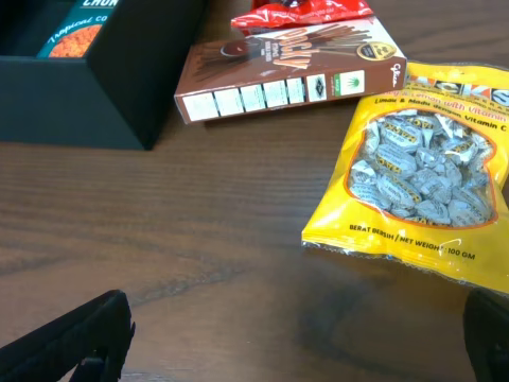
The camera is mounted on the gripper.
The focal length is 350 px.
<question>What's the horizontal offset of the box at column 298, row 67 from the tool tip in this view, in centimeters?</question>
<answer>0.3 centimetres right to line up with the box at column 298, row 67.</answer>
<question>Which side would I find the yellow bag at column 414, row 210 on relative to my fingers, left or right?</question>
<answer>I'm going with right.</answer>
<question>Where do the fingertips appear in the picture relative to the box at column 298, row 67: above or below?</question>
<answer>In the picture, the fingertips are below the box at column 298, row 67.</answer>
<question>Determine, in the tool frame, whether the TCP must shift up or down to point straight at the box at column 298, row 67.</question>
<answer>For pointing at the box at column 298, row 67, the required vertical shift in gripper coordinates is up.</answer>
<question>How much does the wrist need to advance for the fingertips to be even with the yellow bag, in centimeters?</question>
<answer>8.6 centimetres ahead.</answer>
